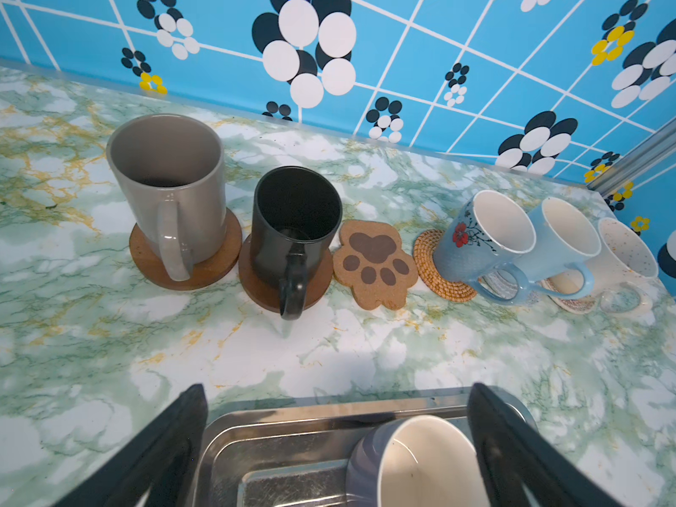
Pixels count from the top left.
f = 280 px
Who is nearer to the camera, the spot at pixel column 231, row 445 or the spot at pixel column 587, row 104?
the spot at pixel column 231, row 445
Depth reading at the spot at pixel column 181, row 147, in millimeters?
251 millimeters
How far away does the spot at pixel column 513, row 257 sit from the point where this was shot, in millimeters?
308 millimeters
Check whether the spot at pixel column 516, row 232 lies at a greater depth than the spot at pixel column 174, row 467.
yes
